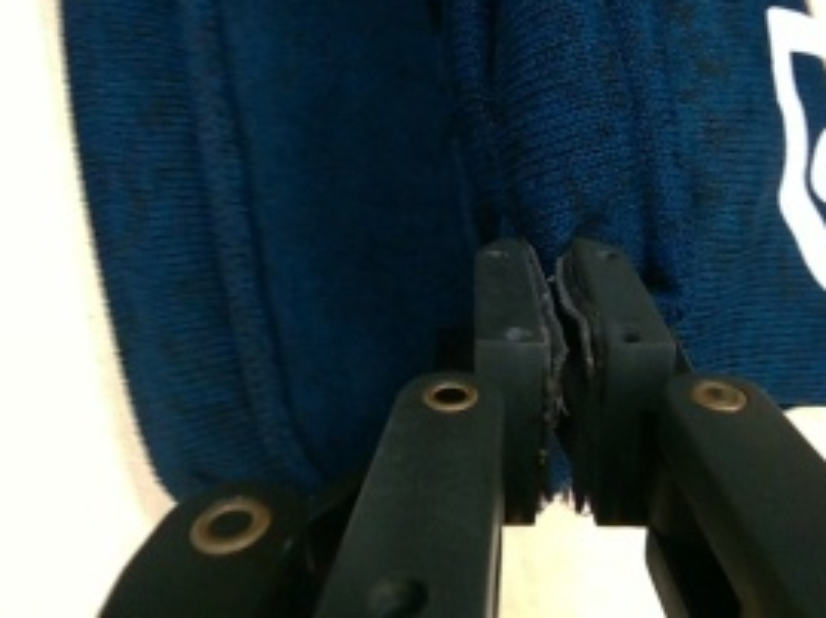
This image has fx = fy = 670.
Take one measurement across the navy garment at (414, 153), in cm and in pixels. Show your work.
True span ~ 16.1 cm
Opposite edges: (90, 202), (774, 100)
Span in the image = sqrt((774 - 90)**2 + (202 - 100)**2) = 692 px
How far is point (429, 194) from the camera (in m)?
0.170
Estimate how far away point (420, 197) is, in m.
0.170
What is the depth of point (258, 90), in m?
0.160
